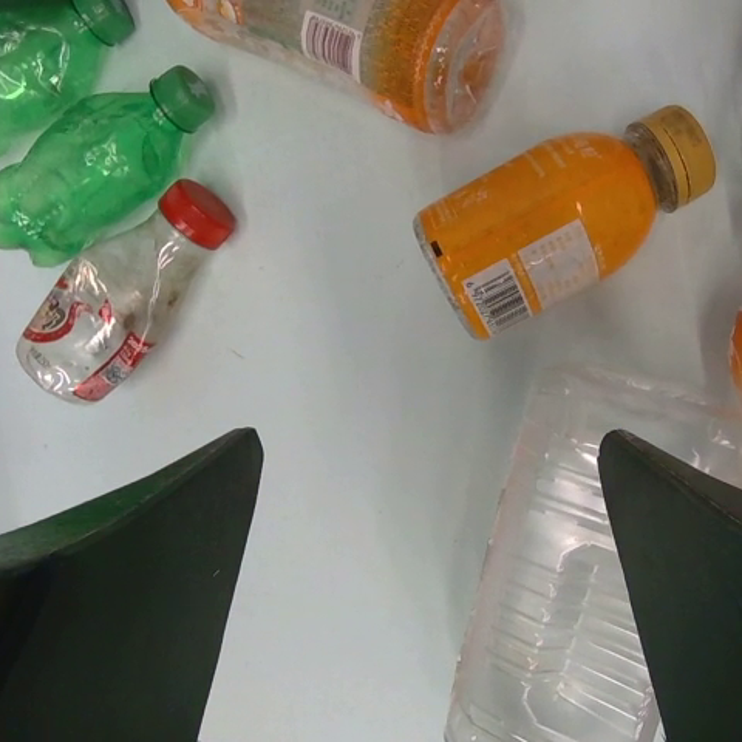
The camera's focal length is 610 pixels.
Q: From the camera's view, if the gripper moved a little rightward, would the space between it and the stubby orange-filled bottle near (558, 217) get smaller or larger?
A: Smaller.
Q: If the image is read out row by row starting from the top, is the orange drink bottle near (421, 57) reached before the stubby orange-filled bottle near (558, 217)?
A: Yes.
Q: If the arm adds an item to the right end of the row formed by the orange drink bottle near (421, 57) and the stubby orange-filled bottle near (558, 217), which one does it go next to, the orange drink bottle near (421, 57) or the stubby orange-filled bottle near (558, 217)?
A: The stubby orange-filled bottle.
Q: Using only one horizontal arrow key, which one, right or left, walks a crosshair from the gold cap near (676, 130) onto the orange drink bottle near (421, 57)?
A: Left.
